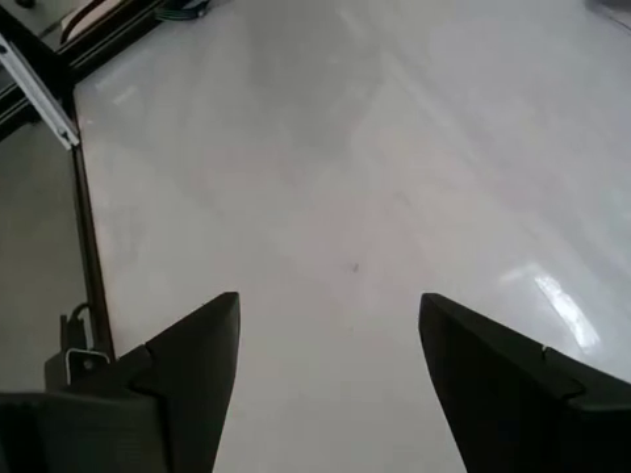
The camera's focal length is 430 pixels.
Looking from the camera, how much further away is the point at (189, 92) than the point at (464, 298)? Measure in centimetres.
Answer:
18.7
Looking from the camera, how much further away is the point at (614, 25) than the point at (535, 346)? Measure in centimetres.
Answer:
26.3
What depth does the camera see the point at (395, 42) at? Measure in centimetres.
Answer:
40.9
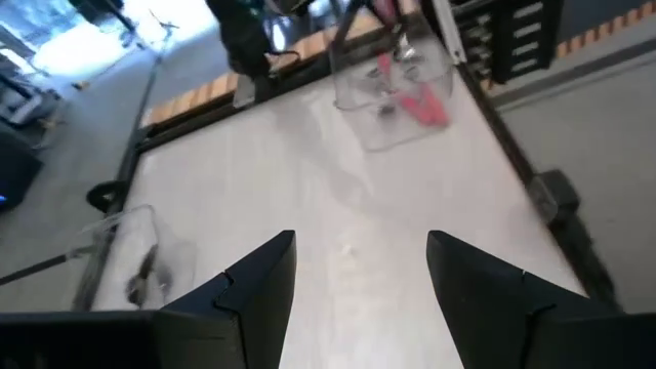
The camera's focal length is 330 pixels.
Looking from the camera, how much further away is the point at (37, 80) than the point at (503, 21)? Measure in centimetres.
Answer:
257.4
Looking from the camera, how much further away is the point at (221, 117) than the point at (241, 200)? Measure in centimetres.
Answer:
18.7
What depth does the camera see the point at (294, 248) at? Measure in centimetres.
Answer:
10.2
